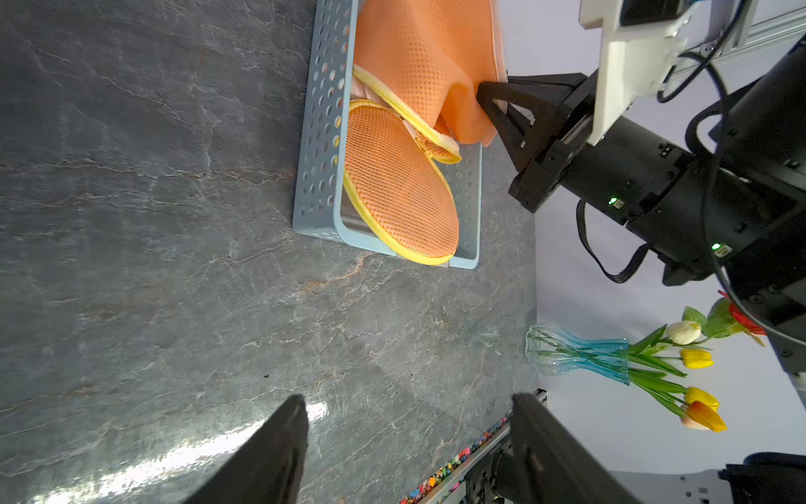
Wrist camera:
If we only count the gripper's forward direction, how far is the light blue plastic basket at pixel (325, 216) from the fingertips in mm?
Answer:
134 mm.
How far above or below the gripper's pointing line does the light blue plastic basket sit in the in-hand camera in mm?
Answer:
Up 14 mm.
Am I to the right of the light blue plastic basket, meaning I should slide left? Answer yes or no.
Answer:
Yes.
